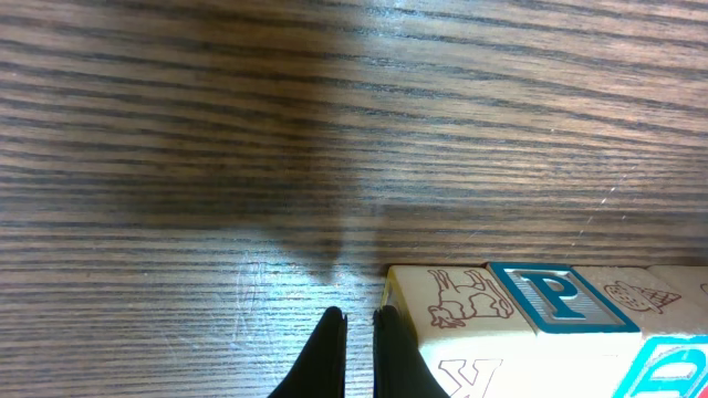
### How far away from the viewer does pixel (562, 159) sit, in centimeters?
9.9 cm

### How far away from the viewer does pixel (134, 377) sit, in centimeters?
11.2 cm

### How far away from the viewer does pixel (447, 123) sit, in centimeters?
9.0 cm

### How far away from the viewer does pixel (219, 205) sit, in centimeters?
9.2 cm

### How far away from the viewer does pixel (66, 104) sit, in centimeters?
7.7 cm

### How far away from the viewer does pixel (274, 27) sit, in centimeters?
7.6 cm

